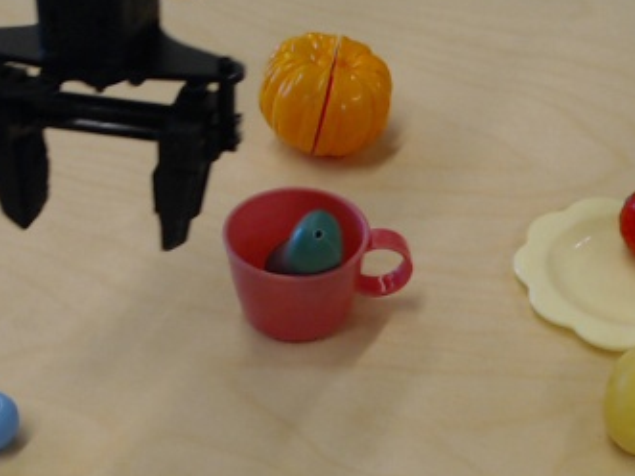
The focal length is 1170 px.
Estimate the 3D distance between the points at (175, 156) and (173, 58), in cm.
3.2
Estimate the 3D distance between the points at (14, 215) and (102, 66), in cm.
7.2
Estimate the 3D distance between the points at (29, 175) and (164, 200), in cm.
5.6
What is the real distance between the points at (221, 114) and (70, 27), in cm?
5.6
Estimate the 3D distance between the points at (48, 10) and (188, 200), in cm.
7.6
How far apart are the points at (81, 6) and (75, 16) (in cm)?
0.4
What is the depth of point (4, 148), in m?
0.40
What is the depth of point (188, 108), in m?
0.39
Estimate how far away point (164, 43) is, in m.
0.39
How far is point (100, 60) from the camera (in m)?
0.38
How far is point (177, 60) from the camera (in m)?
0.39
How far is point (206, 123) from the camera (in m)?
0.39
